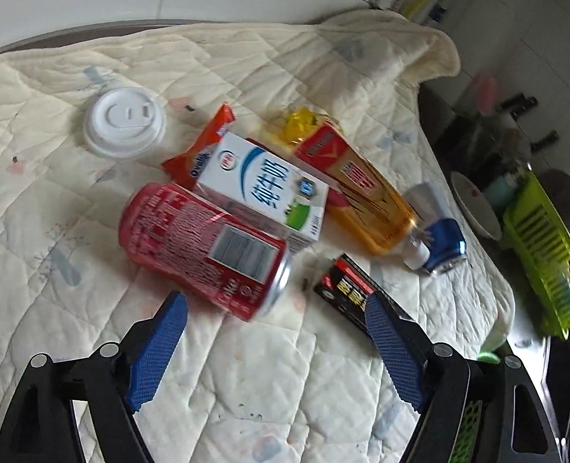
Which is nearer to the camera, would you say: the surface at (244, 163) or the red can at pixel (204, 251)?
The red can at pixel (204, 251)
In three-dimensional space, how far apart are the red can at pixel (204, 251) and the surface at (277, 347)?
10.0 cm
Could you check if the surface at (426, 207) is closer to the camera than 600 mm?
Yep
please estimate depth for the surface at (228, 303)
16.1 cm
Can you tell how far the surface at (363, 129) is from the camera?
42.1 cm
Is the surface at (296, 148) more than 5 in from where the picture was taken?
Yep
